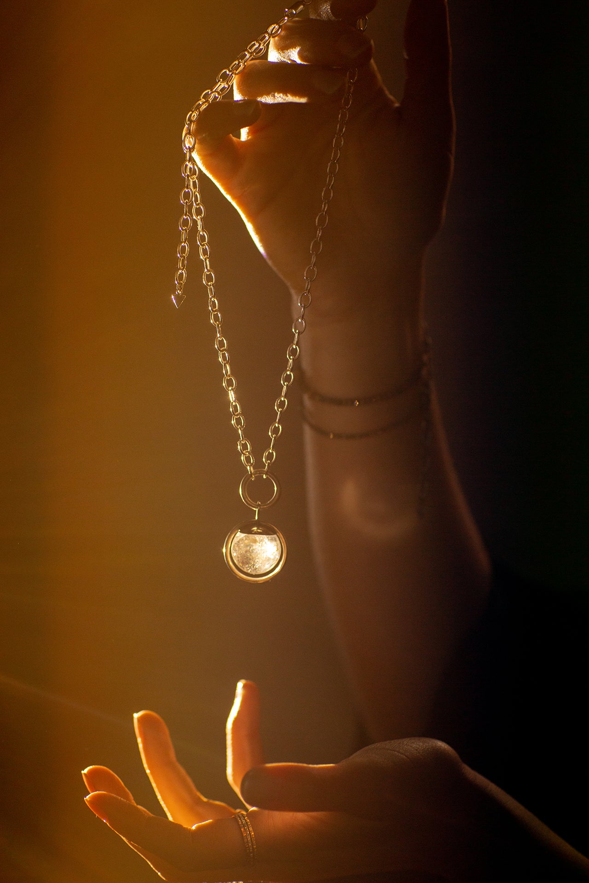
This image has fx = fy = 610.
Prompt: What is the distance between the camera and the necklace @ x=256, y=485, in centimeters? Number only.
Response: 31.7

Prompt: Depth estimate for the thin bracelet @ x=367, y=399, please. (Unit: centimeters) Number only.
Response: 33.9

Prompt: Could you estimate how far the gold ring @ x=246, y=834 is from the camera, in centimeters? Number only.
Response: 24.2

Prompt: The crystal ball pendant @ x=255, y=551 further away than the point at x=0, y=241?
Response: nope

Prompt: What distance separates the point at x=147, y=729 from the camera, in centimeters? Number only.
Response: 27.9

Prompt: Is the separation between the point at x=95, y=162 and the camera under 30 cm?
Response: nope

